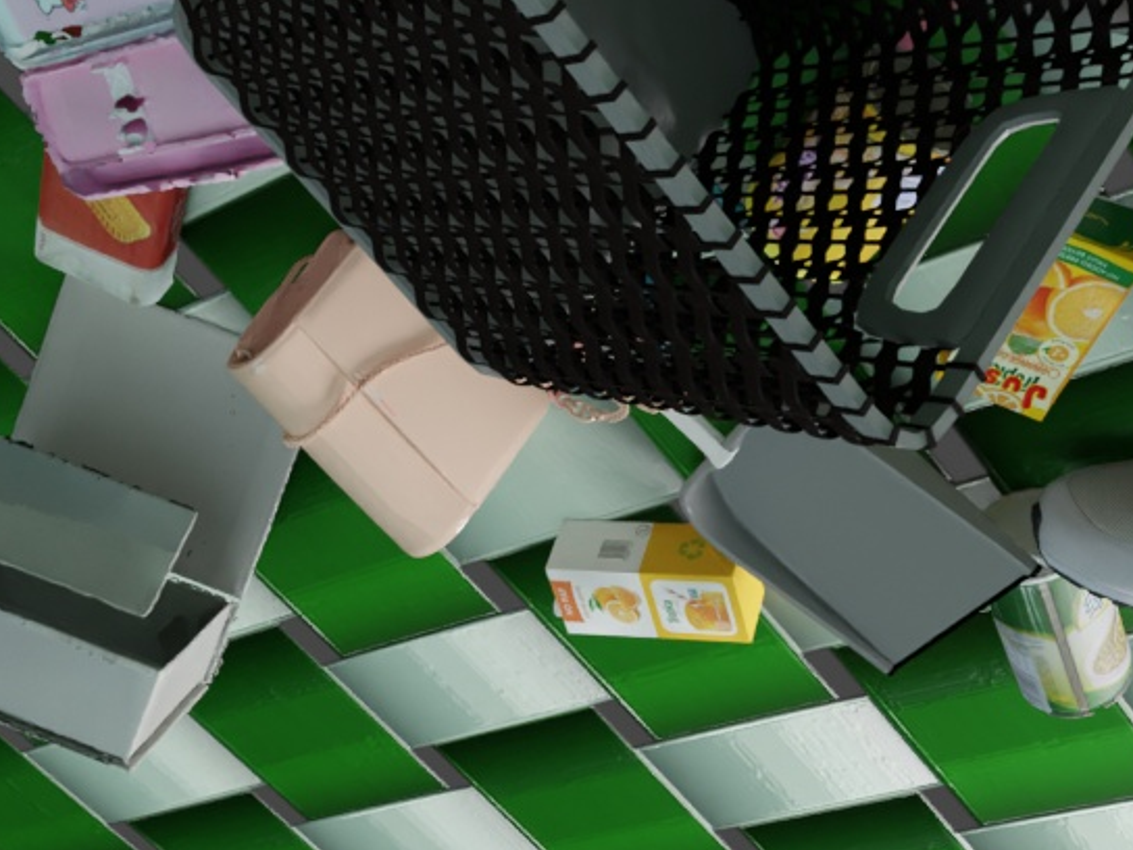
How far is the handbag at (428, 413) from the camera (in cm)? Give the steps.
Opposite edges: (295, 263), (664, 502)
Real size ≈ 22.5 cm
Size in pixels = √((664 - 295)² + (502 - 263)²) = 440 px
Focal length ≈ 1910 px
Distance = focal length × real size / size in pixels = 1910 × 22.5 / 440 = 97.7 cm
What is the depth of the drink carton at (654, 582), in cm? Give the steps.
Opposite edges: (547, 576), (764, 587)
Real size ≈ 13.0 cm
Size in pixels = √((764 - 547)² + (587 - 576)²) = 217 px
Distance = focal length × real size / size in pixels = 1910 × 13.0 / 217 = 114.4 cm
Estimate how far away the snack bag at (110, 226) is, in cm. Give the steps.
Opposite edges: (36, 209), (180, 248)
Real size ≈ 7.8 cm
Size in pixels = √((180 - 36)² + (248 - 209)²) = 149 px
Distance = focal length × real size / size in pixels = 1910 × 7.8 / 149 = 100.0 cm
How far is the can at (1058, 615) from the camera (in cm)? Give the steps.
Opposite edges: (1007, 494), (1091, 716)
Real size ≈ 13.0 cm
Size in pixels = √((1091 - 1007)² + (716 - 494)²) = 237 px
Distance = focal length × real size / size in pixels = 1910 × 13.0 / 237 = 104.8 cm
